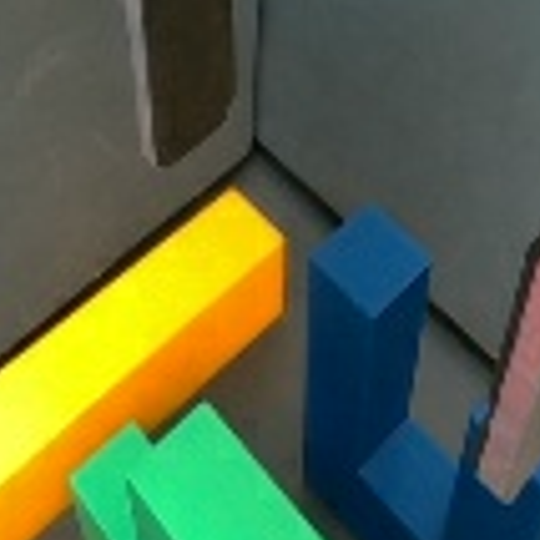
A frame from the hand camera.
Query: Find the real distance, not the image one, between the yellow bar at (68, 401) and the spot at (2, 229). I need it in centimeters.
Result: I get 9.0 cm.
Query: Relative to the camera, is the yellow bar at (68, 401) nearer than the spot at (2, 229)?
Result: Yep
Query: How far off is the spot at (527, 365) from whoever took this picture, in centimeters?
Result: Looks like 11.6 cm.
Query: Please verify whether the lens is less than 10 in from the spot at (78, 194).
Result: Nope
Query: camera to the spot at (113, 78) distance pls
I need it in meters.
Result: Approximately 0.410 m.
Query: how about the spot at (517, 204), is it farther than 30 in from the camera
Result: Nope
